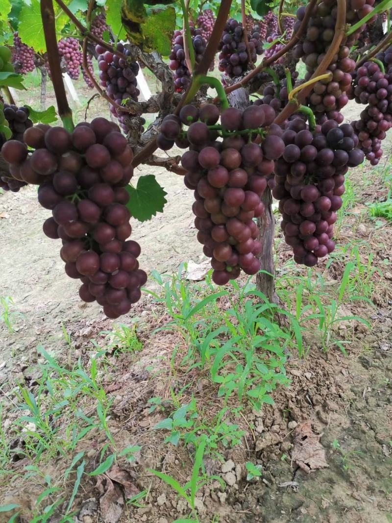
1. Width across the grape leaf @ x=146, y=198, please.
0.074 m.
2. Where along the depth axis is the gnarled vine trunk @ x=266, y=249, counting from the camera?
1.212 m.
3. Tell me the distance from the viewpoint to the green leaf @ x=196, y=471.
0.911 m.
